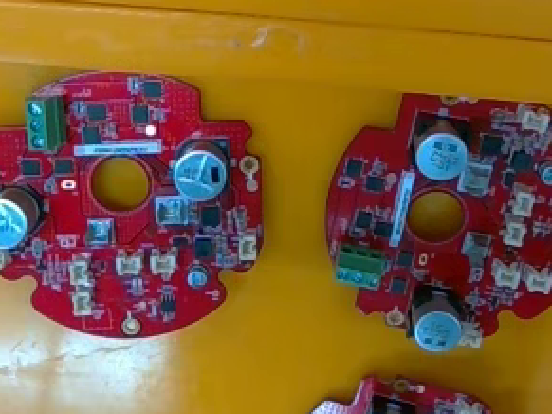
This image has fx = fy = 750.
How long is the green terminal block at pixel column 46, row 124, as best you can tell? 0.017 m
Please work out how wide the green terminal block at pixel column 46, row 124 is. 0.011 m
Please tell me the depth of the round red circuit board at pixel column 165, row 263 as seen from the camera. 0.249 m
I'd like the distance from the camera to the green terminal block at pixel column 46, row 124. 0.230 m
